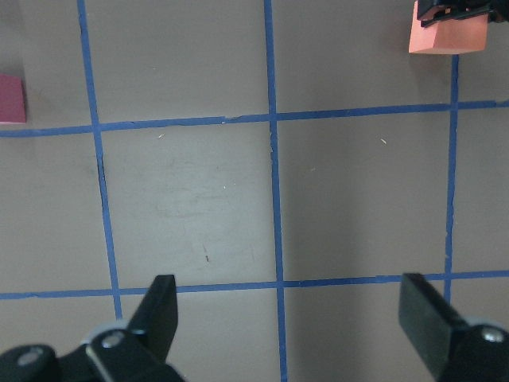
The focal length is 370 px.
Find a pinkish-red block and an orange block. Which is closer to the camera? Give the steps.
Pinkish-red block: at (11, 89), depth ≈ 47.4 cm
Orange block: at (451, 36), depth ≈ 41.4 cm
Compare the depths: 41.4 < 47.4
Answer: orange block
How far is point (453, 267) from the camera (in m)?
0.526
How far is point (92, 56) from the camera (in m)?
0.487
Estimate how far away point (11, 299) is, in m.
0.546
